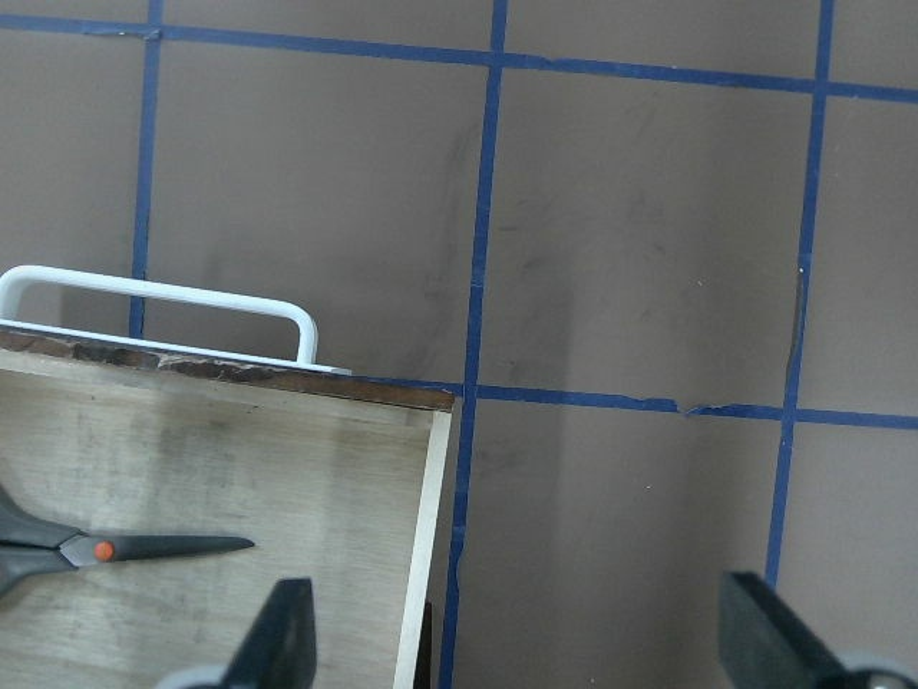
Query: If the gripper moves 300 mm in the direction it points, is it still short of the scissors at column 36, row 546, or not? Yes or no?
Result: No
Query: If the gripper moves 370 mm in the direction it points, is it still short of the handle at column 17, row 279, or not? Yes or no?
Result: No
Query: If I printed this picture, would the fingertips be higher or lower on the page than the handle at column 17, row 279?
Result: Lower
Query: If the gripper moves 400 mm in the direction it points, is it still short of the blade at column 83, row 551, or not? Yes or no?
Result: No
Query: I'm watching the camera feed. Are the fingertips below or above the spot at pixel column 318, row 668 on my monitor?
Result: Above
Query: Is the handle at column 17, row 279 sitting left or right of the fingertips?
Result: Left
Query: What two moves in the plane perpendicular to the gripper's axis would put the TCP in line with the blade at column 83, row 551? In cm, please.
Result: 21.1 cm to the left, then 6.7 cm down
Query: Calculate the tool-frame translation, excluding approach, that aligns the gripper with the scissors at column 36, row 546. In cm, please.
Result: 23.6 cm to the left, then 6.4 cm down
